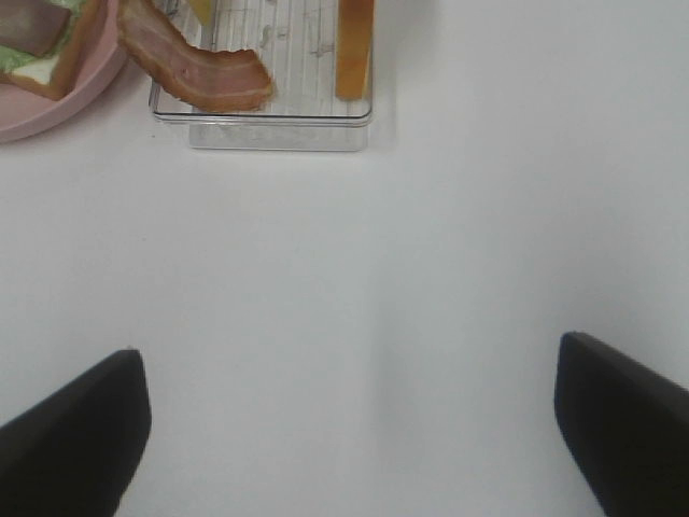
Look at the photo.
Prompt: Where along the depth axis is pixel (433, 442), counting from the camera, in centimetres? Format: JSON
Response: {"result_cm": 30.5}

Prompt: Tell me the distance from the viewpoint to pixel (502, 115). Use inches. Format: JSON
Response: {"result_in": 14.4}

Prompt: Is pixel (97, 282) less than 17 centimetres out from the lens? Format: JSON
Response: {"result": false}

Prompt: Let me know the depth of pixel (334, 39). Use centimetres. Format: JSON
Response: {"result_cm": 38.5}

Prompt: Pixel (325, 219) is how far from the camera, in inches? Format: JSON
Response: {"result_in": 13.6}

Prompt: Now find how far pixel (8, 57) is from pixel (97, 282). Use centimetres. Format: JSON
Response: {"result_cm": 16.2}

